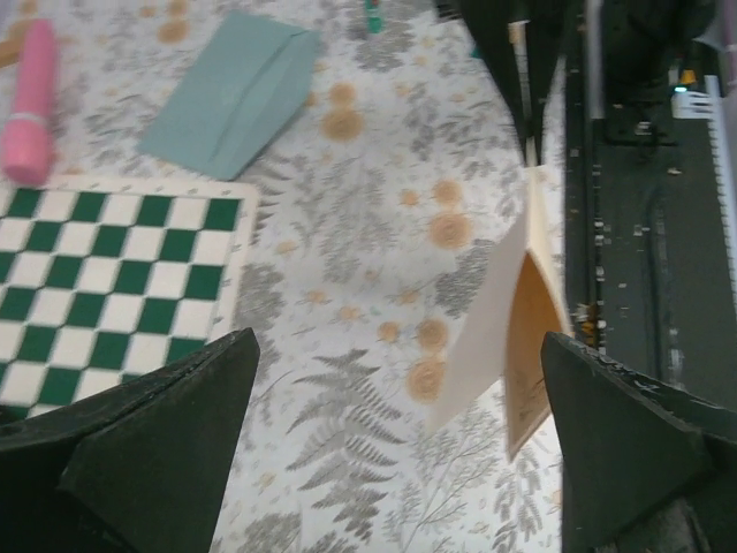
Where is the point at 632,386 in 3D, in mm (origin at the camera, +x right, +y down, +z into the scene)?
(53, 22, 94)

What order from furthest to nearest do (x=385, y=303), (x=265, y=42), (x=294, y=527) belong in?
1. (x=265, y=42)
2. (x=385, y=303)
3. (x=294, y=527)

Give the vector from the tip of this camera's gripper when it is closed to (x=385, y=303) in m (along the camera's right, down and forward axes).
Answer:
(0.008, 0.005, 0.311)

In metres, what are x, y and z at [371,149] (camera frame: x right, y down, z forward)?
(0.004, -0.134, 0.525)

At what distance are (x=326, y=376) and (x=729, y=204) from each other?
16.31 inches

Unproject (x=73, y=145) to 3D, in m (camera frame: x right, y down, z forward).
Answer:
(-0.329, -0.146, 0.574)

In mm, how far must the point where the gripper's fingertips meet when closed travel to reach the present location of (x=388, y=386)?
293

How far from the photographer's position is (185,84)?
58.8 centimetres

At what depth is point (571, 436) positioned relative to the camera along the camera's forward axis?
118mm

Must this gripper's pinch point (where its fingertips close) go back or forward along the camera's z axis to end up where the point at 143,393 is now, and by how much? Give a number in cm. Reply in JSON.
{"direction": "back", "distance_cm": 5.2}

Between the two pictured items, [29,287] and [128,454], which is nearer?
[128,454]

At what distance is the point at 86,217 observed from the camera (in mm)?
534

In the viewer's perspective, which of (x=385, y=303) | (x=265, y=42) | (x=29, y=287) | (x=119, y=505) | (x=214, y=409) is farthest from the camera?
(x=265, y=42)

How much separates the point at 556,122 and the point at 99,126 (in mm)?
508

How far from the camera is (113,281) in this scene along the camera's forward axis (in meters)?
0.503

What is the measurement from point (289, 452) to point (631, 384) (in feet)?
1.213

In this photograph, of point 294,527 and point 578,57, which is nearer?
point 294,527

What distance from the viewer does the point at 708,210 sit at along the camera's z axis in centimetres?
44.9

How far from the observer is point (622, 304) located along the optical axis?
0.430 m

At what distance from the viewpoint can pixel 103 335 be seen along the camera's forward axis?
482 millimetres

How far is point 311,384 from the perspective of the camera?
1.447ft

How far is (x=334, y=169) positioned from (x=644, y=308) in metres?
0.328

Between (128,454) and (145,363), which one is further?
(145,363)

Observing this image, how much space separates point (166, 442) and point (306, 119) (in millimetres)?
498

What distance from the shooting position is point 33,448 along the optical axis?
6.5cm

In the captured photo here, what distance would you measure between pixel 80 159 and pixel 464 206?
42.4 centimetres

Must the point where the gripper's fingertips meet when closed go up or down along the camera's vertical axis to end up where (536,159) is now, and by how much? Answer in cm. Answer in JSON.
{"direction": "up", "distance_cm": 8.3}
